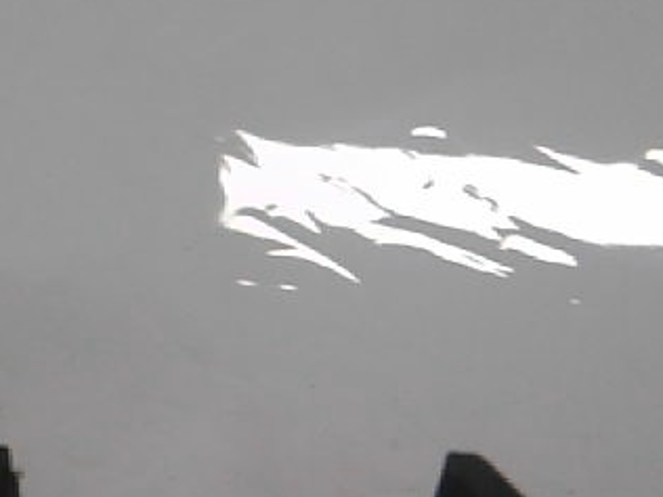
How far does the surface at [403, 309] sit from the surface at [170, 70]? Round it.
It's about 3in.
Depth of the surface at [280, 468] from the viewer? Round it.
8in from the camera.
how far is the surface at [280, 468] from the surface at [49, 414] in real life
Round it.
Best guess: 2in.
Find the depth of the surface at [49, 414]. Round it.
Approximately 8in.
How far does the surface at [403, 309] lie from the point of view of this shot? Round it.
Roughly 9in.
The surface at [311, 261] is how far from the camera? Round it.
Somewhere near 9in.
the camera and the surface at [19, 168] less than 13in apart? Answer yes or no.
Yes.
